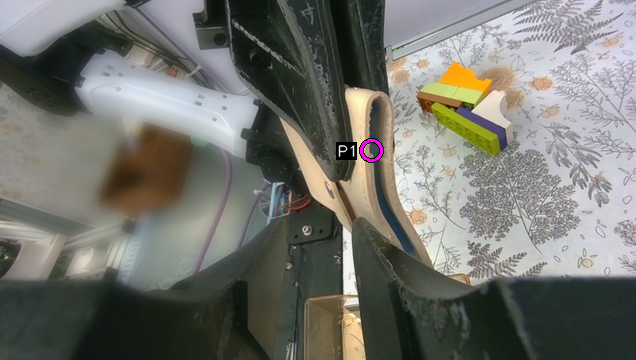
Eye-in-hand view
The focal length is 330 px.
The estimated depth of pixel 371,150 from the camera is 106 mm.
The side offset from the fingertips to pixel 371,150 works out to 17 mm to the right.
